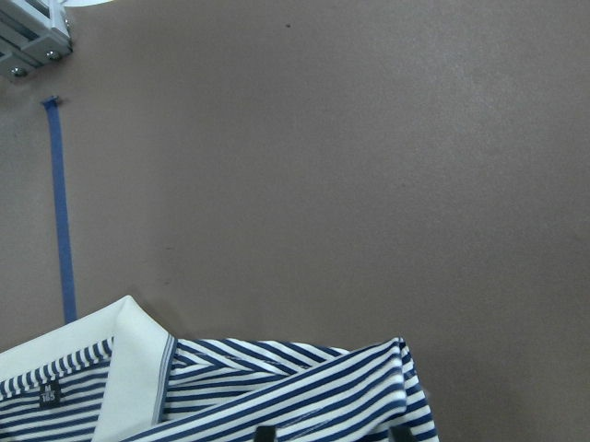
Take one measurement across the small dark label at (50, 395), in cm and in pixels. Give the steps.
Physical span ≈ 1.5 cm
Edge pixels: (50, 381), (50, 407)
Span in the image = 407 - 381 = 26 px
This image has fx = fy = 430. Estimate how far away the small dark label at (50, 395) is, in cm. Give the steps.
Distance = focal length * physical span / span in the image = 430 * 1.5 / 26 = 24.8 cm
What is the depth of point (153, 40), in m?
0.300
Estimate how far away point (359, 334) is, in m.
0.221
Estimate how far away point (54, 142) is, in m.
0.308
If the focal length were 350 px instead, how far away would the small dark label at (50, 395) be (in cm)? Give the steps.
Distance = focal length * physical span / span in the image = 350 * 1.5 / 26 = 20.2 cm
